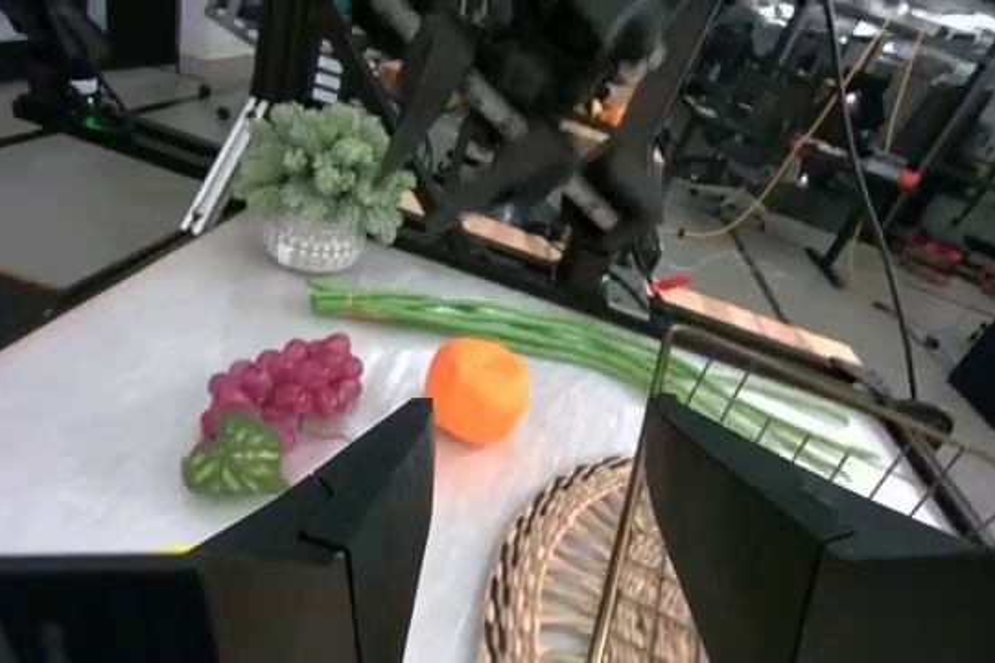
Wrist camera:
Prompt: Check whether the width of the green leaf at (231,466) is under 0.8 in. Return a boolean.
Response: false

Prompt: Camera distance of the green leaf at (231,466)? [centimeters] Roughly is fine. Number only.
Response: 31

